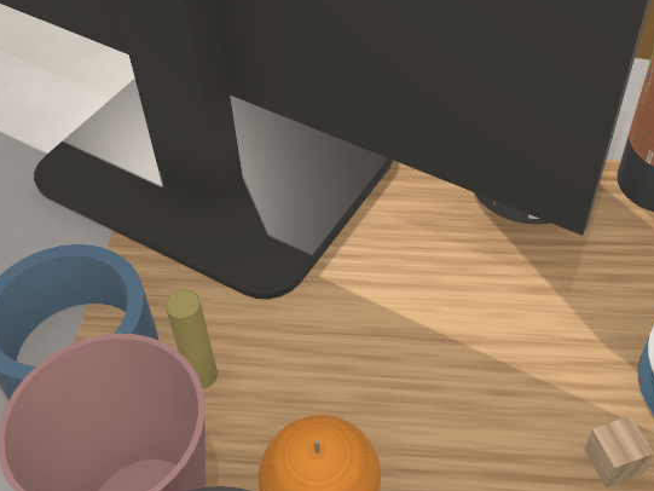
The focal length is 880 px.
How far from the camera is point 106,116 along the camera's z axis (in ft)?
2.182

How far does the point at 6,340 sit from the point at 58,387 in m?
0.114

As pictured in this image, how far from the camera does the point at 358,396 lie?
517mm

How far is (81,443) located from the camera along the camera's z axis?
1.505ft

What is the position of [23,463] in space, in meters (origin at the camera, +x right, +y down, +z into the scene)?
(-0.137, 0.098, 0.408)

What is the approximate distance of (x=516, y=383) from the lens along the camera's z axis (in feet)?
1.698

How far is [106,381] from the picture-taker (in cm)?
44.5

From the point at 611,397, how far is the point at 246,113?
331 millimetres

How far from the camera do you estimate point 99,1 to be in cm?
57.2

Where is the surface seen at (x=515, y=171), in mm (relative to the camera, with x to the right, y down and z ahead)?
(102, -40, 474)

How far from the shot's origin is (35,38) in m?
0.750

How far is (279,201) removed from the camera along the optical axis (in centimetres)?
60.4

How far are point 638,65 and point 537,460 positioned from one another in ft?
1.200
